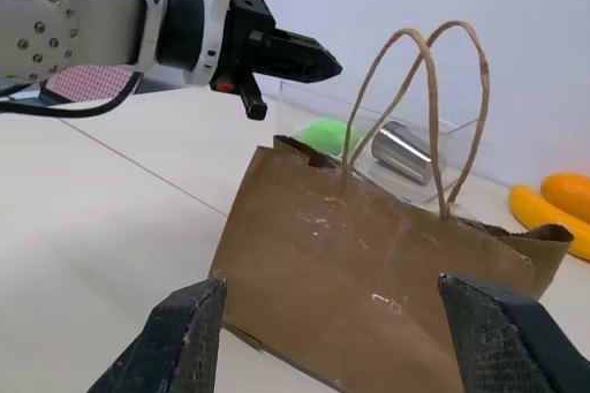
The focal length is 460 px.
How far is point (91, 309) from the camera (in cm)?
32.7
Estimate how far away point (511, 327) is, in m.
0.07
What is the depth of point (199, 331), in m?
0.08
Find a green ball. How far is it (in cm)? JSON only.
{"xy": [323, 135], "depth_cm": 61.1}
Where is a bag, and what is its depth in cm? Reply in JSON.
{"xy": [331, 264], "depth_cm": 29.5}
